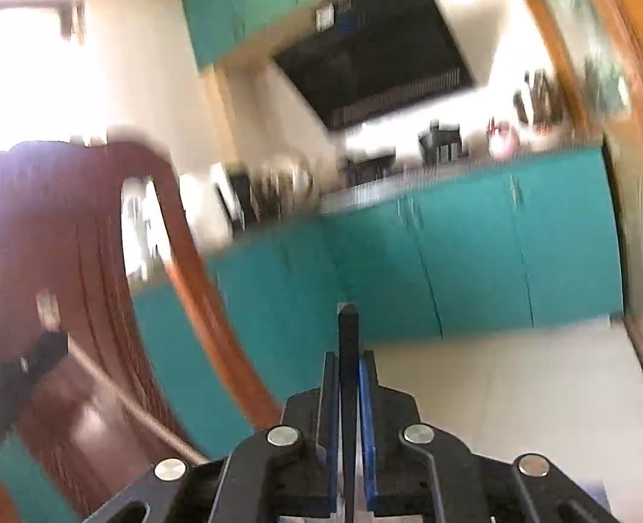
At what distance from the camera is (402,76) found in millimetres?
1683

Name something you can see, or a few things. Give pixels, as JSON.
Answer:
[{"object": "black chopstick", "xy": [348, 420]}]

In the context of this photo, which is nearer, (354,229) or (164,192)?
(164,192)

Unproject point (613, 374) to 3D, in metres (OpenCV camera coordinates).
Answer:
(1.013, 0.395, 0.951)

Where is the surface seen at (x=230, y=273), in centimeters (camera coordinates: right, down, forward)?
(-30.7, 3.9, 122.1)

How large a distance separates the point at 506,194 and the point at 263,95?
165.6 cm

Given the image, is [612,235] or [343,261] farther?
[343,261]

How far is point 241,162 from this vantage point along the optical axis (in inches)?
78.68

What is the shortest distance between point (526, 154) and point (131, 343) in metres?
1.38

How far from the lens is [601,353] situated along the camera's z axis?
1087 millimetres

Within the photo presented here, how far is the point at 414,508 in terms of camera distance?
0.06 meters

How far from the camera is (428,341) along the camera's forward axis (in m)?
1.66

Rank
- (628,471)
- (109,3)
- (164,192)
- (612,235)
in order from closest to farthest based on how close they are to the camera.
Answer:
1. (164,192)
2. (628,471)
3. (612,235)
4. (109,3)

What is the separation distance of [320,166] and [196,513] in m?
2.17

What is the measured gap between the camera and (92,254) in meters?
0.34

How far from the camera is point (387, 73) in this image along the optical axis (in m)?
1.69

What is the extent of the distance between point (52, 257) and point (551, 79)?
1.97 m

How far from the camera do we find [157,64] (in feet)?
5.50
